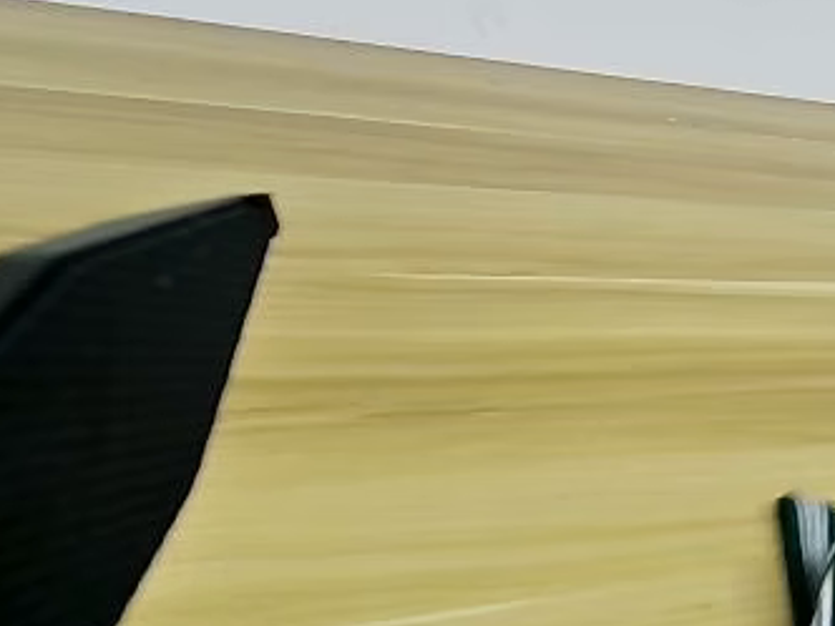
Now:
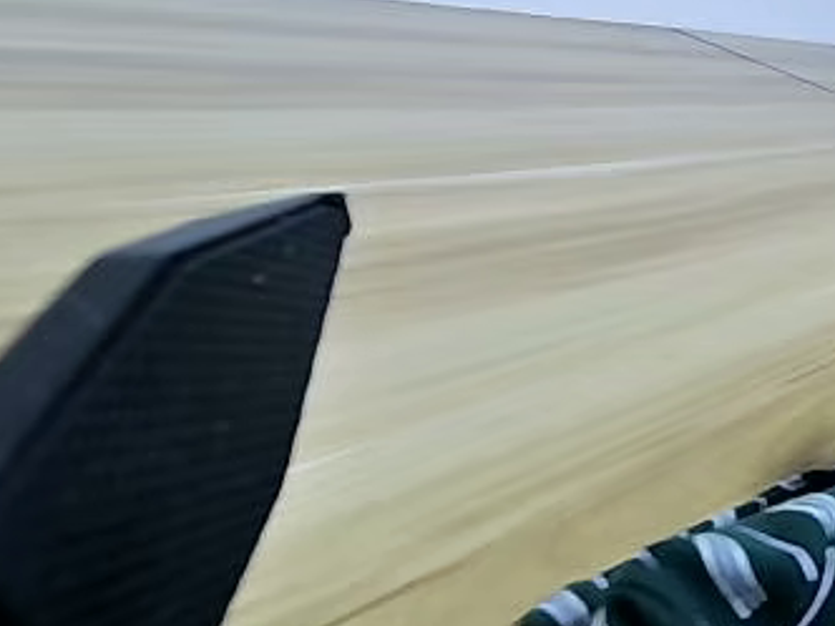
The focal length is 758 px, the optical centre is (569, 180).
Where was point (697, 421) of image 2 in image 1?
out of view
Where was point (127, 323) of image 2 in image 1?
on the gripper
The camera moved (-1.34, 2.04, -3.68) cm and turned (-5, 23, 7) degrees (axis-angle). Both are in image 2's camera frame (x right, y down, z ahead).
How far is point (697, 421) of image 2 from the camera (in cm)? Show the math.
In image 1: out of view, so can't triangulate
Estimated depth ≈ 26.4 cm
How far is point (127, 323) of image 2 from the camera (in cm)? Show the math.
In image 1: it moves with the camera, so can't triangulate
Estimated depth ≈ 5.5 cm
